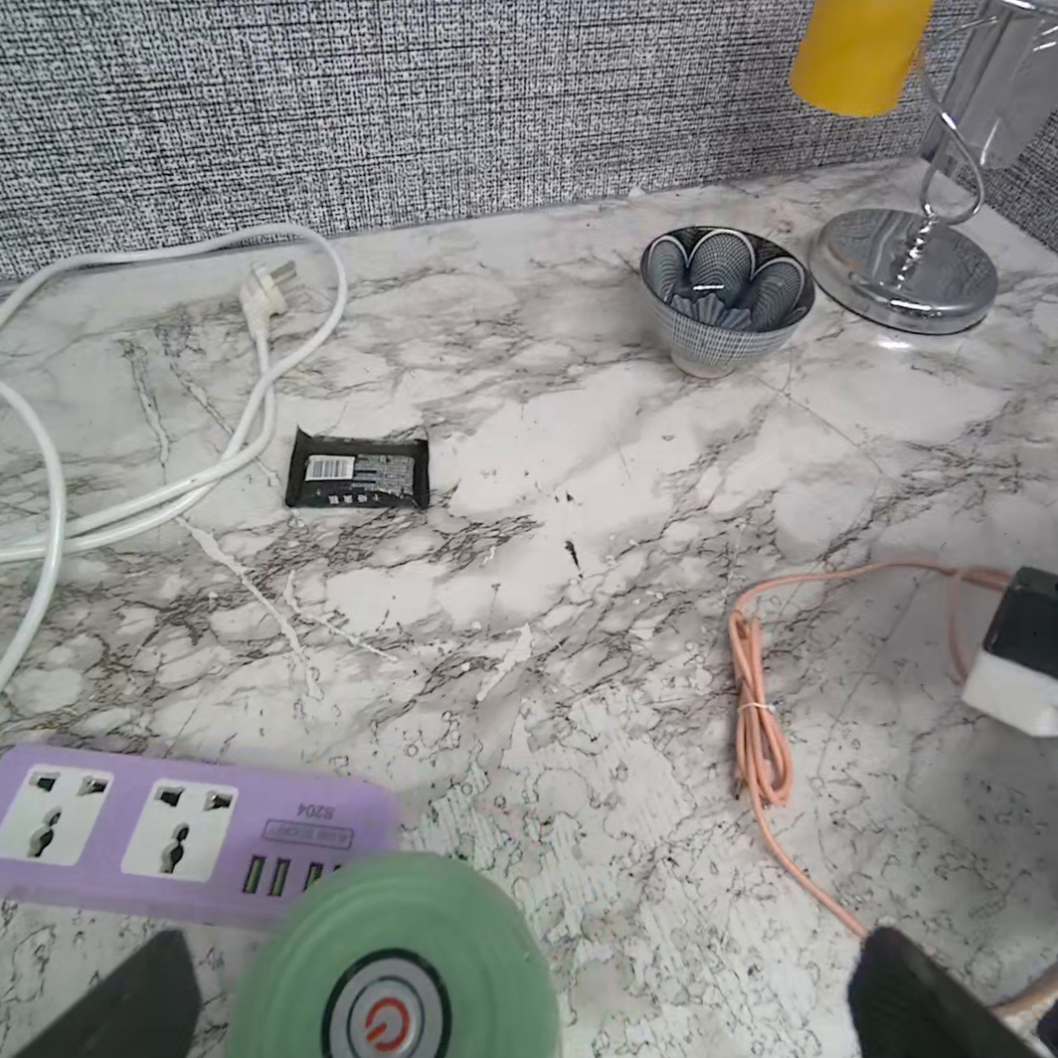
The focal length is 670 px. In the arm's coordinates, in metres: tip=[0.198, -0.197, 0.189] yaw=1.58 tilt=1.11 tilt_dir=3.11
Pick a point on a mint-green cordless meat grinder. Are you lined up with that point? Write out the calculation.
Mint-green cordless meat grinder: at (393, 1018)
Going straight down, the gripper lands at: (488, 1014)
Error right in the picture ≈ -0.021 m
Error up in the picture ≈ -0.001 m
Picture right, in the arm's axes = (cos(yaw), sin(yaw)) = (cos(1.58), sin(1.58)) = (-0.009, 1.000)
Picture up, in the arm's axes = (-sin(yaw), cos(yaw)) = (-1.000, -0.009)
Move = error right × picture right + error up × picture up = -0.021 × (-0.009, 1.000) + (-0.001) × (-1.000, -0.009) = (0.001, -0.021) m
New position = tip + move = (0.198, -0.197) + (0.001, -0.021) = (0.199, -0.218) m
Length of the move = √(0.001² + (-0.021)²) = 0.021 m
Lined up (within 0.02 m)? 0.021 ≥ 0.02, so no
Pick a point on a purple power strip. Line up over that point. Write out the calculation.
Purple power strip: at (157, 830)
Going straight down, the gripper lands at: (488, 1014)
Error right in the picture ≈ -0.117 m
Error up in the picture ≈ 0.061 m
Picture right, in the arm's axes = (cos(yaw), sin(yaw)) = (cos(1.58), sin(1.58)) = (-0.009, 1.000)
Picture up, in the arm's axes = (-sin(yaw), cos(yaw)) = (-1.000, -0.009)
Move = error right × picture right + error up × picture up = -0.117 × (-0.009, 1.000) + 0.061 × (-1.000, -0.009) = (-0.060, -0.118) m
New position = tip + move = (0.198, -0.197) + (-0.060, -0.118) = (0.138, -0.315) m
Length of the move = √((-0.060)² + (-0.118)²) = 0.132 m
Lined up already (within 0.02 m)? 0.132 ≥ 0.02, so no
